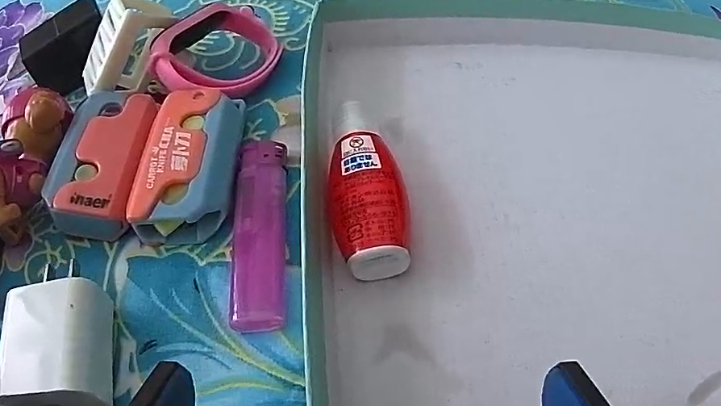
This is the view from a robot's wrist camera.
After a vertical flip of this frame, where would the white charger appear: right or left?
left
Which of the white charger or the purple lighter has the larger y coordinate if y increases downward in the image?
the white charger
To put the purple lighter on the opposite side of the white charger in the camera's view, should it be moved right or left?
left
